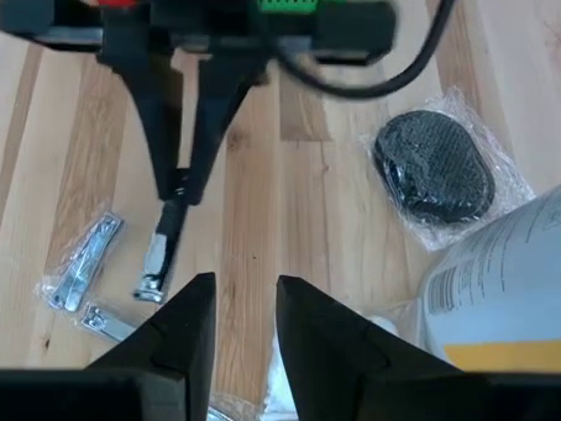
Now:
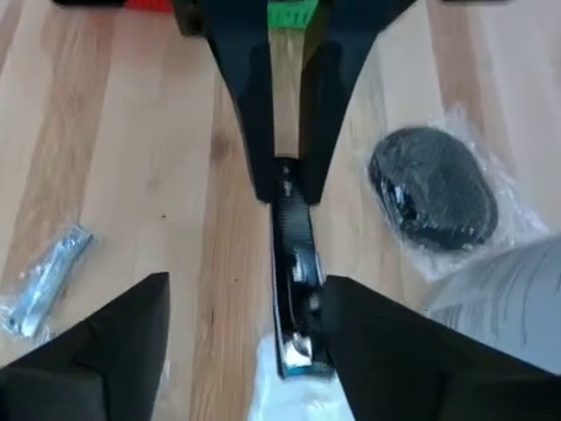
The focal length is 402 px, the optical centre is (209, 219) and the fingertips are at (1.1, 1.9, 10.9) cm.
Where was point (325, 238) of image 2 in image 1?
[334, 218]
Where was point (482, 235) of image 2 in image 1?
[480, 208]
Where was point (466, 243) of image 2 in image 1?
[464, 216]
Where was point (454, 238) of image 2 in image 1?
[452, 212]
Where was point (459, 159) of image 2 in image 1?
[457, 140]
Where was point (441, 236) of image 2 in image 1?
[441, 210]
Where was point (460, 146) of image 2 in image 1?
[458, 127]
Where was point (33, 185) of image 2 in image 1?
[69, 179]
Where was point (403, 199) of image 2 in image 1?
[404, 178]
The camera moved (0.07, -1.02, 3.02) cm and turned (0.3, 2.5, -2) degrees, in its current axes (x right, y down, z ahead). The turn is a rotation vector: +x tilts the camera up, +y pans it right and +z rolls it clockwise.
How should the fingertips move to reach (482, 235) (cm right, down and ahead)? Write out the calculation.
In image 1: (480, 208)
Lens distortion: small
Without the rotation = (480, 208) rotated by (-0.3, -2.5, 2) degrees = (455, 219)
Parallax in x = 455 - 482 = -27 px
Pixels from centre = 455 - 209 = 246 px
Depth = (focal length · move right - pixels from centre · move ahead) / parallax = (402 · 0.07 - 246 · 3.02) / (-27) = (28.14 - 742.92) / (-27) = -714.78 / (-27) = 26.5 cm
Right of the camera ≈ 18.2 cm
Down from the camera ≈ 1.1 cm
Offset = (right, down, depth) - fingertips = (18.2, 1.1, 26.5) - (1.1, 1.9, 10.9) = (17.1, -0.8, 15.6) cm
Is that point where the fingertips would close? no
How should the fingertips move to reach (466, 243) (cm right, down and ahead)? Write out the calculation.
In image 1: (464, 216)
Lens distortion: small
Without the rotation = (464, 216) rotated by (-0.3, -2.5, 2) degrees = (440, 227)
Parallax in x = 440 - 466 = -26 px
Pixels from centre = 440 - 209 = 231 px
Depth = (focal length · move right - pixels from centre · move ahead) / parallax = (402 · 0.07 - 231 · 3.02) / (-26) = (28.14 - 697.62) / (-26) = -669.48 / (-26) = 25.7 cm
Right of the camera ≈ 16.6 cm
Down from the camera ≈ 1.6 cm
Offset = (right, down, depth) - fingertips = (16.6, 1.6, 25.7) - (1.1, 1.9, 10.9) = (15.5, -0.3, 14.8) cm
Is that point where the fingertips would close? no
